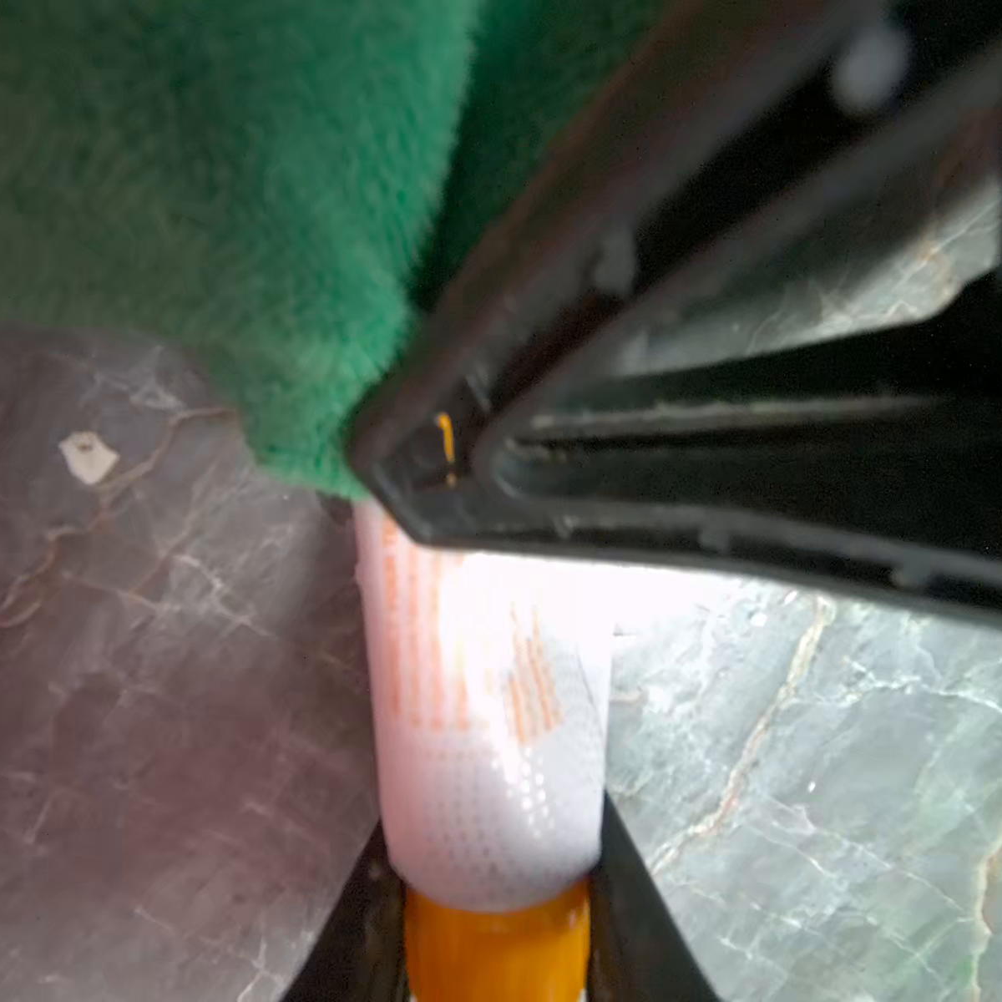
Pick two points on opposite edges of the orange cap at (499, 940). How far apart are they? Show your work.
True size ~ 2.4 cm
Edges: (404, 940), (589, 940)
Apparent size = 589 - 404 = 185 px
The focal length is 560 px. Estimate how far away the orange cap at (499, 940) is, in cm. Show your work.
Distance = focal length * true size / apparent size = 560 * 2.4 / 185 = 7.3 cm
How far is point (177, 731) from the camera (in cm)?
9.2
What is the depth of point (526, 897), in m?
0.069
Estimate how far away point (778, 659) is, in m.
0.101
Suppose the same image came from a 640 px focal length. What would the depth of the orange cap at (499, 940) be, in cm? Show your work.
Distance = focal length * true size / apparent size = 640 * 2.4 / 185 = 8.3 cm
